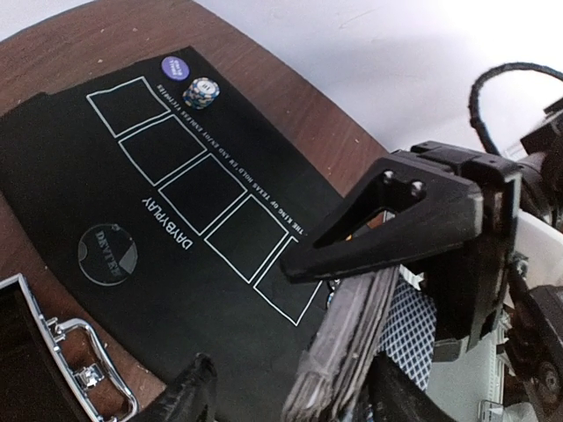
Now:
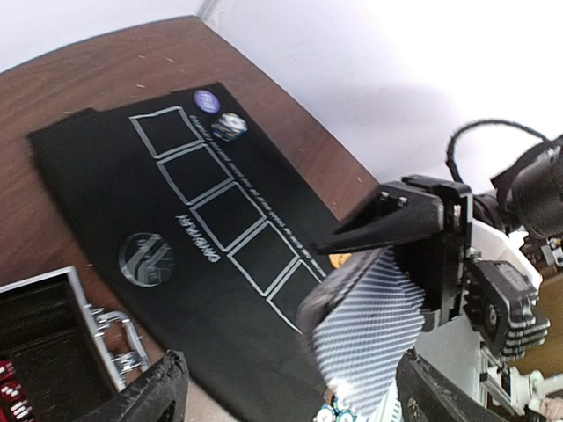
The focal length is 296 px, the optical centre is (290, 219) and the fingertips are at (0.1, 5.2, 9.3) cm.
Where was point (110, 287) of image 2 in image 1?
[68, 290]
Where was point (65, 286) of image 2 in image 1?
[17, 296]
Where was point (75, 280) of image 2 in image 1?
[26, 290]
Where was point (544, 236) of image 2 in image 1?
out of view
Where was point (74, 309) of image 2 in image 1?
[28, 321]
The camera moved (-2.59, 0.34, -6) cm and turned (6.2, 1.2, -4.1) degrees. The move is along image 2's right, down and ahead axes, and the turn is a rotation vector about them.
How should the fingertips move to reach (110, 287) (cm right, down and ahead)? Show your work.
Match in image 1: (68, 290)
Lens distortion: too large to triangulate
Depth ≈ 26.3 cm
Right of the camera ≈ -18.6 cm
Down from the camera ≈ 7.0 cm
From the fingertips = (right, down, depth) - fingertips = (-18.6, 7.0, 26.3) - (0.1, 5.2, 9.3) = (-18.7, 1.8, 17.0) cm
Between the fingers? no
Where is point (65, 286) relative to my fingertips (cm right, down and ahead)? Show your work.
Match in image 1: (17, 296)
Lens distortion: too large to triangulate
Depth ≈ 21.5 cm
Right of the camera ≈ -20.7 cm
Down from the camera ≈ 6.2 cm
From the fingertips = (right, down, depth) - fingertips = (-20.7, 6.2, 21.5) - (0.1, 5.2, 9.3) = (-20.8, 1.0, 12.2) cm
Between the fingers? no
